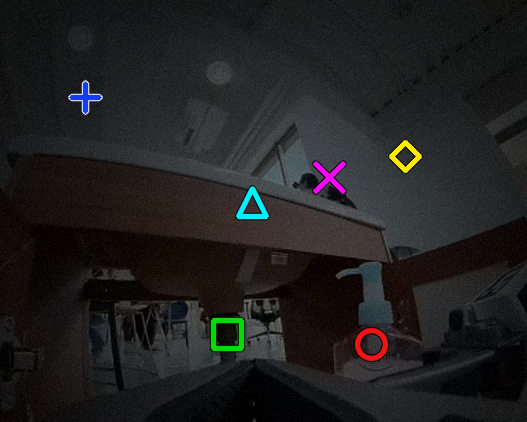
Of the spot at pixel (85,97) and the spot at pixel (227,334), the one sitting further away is the spot at pixel (85,97).
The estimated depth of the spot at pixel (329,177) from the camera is 10.4 feet.
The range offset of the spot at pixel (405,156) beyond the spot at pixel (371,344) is 6.9 feet.
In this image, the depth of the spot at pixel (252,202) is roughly 0.8 feet.
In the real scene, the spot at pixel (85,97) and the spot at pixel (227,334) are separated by 21.7 feet, point to point.
